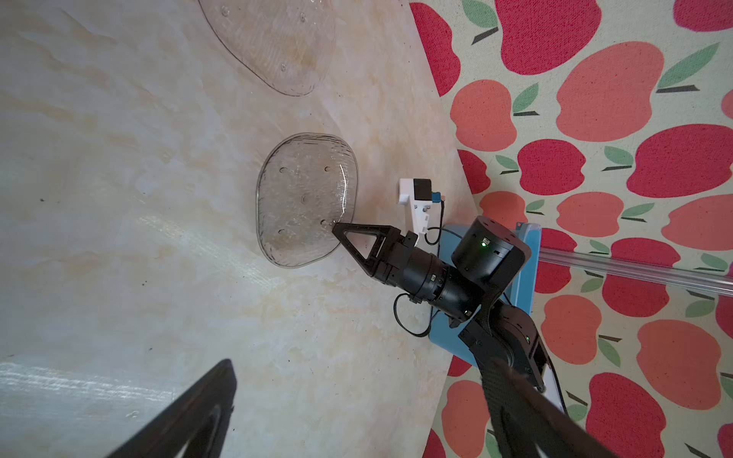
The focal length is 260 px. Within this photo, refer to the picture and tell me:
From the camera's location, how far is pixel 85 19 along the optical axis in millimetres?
176

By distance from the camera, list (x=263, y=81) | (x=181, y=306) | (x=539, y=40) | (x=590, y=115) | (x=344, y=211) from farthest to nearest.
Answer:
(x=590, y=115), (x=539, y=40), (x=344, y=211), (x=263, y=81), (x=181, y=306)

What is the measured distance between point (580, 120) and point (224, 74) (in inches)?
24.27

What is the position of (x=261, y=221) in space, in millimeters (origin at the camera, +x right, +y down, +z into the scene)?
(-112, -3, 287)

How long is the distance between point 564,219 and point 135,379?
3.074 ft

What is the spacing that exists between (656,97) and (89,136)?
73.4 cm

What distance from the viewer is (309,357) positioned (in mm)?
363

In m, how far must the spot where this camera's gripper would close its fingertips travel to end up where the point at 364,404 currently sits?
0.46

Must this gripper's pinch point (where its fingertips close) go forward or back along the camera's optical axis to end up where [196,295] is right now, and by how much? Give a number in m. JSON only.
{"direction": "forward", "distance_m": 0.154}

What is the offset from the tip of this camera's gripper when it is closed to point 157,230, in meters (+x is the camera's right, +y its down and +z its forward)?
(-0.174, -0.046, 0.125)

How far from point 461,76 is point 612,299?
2.423 feet

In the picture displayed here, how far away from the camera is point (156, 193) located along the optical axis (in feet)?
0.71

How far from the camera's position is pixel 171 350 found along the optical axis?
0.24 m

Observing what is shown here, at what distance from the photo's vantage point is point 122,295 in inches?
8.15

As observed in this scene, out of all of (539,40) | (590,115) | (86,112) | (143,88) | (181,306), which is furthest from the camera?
(590,115)

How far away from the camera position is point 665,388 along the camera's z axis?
60.4cm

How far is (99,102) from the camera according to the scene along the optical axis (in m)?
0.18

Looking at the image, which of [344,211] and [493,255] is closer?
[493,255]

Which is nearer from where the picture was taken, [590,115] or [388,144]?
[388,144]

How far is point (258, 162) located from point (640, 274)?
1017 millimetres

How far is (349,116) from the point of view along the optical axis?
1.207 feet

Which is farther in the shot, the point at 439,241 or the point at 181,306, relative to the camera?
the point at 439,241

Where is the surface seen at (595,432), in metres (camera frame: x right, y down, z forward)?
(0.573, 0.474, 0.624)

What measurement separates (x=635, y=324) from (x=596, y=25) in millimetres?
719

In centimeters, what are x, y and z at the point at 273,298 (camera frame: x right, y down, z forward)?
(-10.6, 8.4, 31.0)

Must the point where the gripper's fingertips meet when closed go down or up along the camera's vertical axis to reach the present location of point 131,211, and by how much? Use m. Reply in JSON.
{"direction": "up", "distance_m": 0.061}

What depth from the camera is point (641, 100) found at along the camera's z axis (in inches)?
16.98
